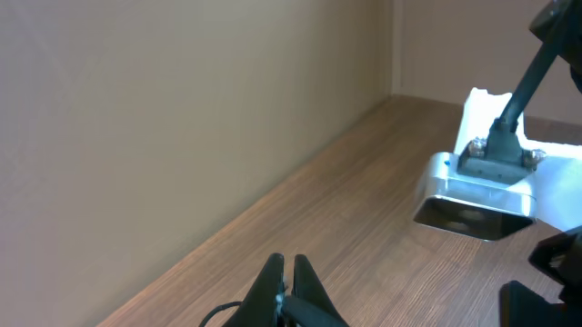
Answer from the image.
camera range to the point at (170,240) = 53.1 centimeters.
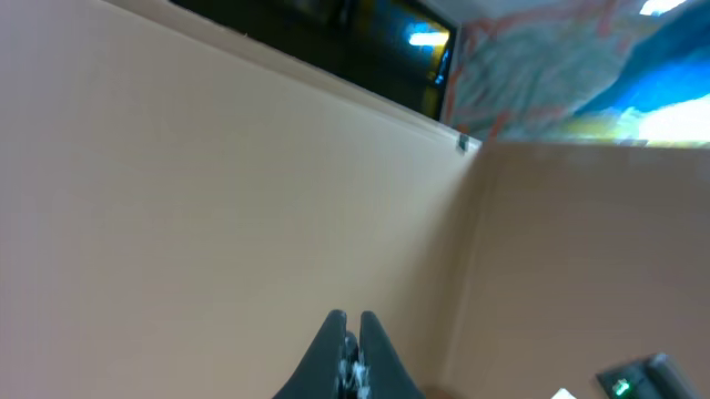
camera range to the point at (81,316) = 48.6 centimeters.
